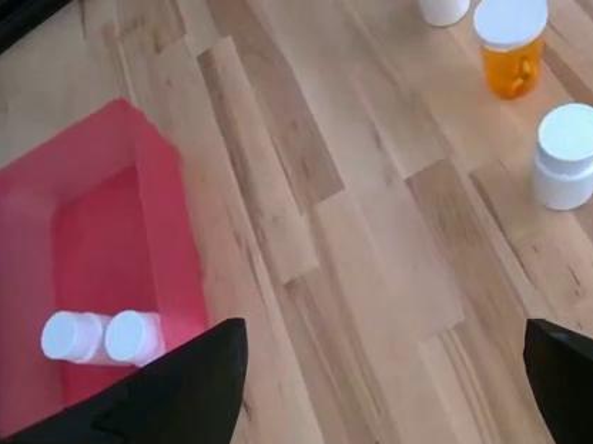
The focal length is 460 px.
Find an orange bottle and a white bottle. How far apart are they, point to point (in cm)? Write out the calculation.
Orange bottle: at (509, 20), depth: about 29.1 cm
White bottle: at (136, 347), depth: about 31.7 cm
Difference across the image: about 32.6 cm
Depth difference = 31.7 - 29.1 = 2.6 cm
Total distance = sqrt(difference across the image^2 + depth difference^2) = sqrt(32.6^2 + 2.6^2) = 32.7 cm
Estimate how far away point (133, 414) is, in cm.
6.3
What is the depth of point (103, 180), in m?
0.48
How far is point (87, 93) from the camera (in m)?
0.53
